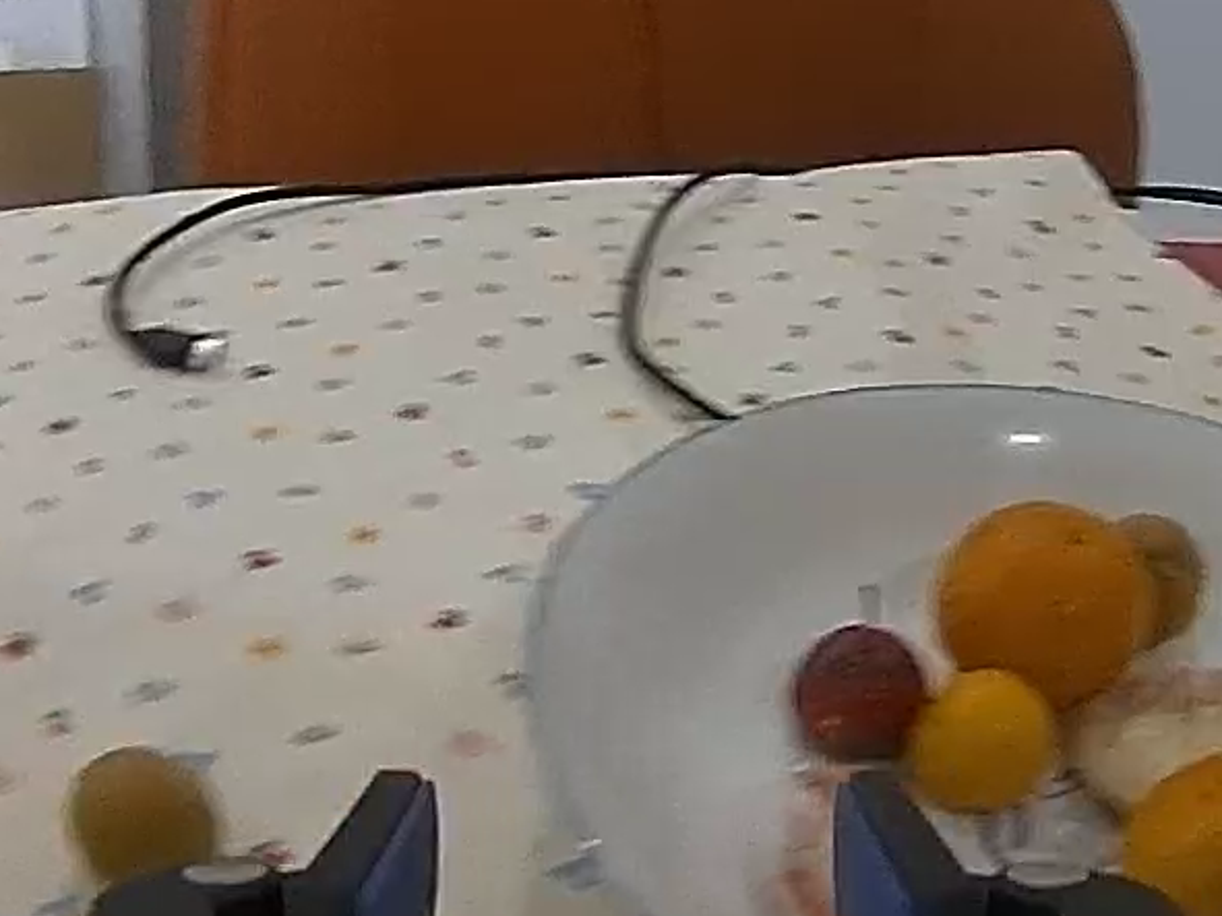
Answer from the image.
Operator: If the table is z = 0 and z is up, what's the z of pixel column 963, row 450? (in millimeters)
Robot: 32
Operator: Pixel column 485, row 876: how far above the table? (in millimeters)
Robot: 0
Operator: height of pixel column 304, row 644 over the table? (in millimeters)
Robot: 0
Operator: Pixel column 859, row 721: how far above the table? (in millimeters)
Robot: 19
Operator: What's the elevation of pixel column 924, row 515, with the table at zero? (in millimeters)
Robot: 23
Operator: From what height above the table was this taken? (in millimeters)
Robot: 196
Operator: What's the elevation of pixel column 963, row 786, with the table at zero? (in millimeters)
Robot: 16
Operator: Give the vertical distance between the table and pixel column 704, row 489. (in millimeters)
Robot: 35
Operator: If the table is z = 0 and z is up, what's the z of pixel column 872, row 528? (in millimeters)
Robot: 22
